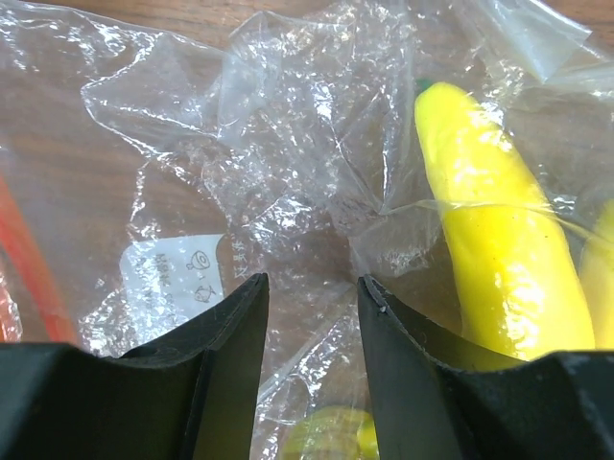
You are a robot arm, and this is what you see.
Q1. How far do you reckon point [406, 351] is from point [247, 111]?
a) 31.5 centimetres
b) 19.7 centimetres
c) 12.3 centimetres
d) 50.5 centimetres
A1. c

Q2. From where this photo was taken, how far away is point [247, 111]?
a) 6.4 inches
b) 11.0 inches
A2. a

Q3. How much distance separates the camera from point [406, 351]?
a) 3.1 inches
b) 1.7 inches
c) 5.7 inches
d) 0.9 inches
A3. a

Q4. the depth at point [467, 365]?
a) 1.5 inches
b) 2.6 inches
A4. b

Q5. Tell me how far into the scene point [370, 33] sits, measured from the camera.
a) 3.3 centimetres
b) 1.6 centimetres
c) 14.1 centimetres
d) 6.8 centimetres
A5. c

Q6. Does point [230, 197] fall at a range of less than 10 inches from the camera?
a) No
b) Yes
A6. b

